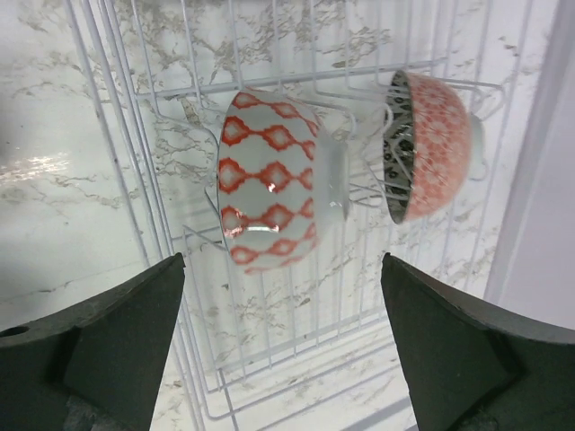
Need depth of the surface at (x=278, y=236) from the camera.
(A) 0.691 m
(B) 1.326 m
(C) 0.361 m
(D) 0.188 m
D
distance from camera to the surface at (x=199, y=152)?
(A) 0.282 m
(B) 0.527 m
A
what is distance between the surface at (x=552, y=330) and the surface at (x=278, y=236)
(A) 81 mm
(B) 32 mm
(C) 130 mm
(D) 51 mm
C
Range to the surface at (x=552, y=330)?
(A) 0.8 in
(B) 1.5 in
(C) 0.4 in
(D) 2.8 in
D
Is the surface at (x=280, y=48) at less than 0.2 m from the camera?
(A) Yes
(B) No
B
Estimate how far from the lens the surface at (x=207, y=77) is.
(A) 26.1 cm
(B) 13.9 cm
A
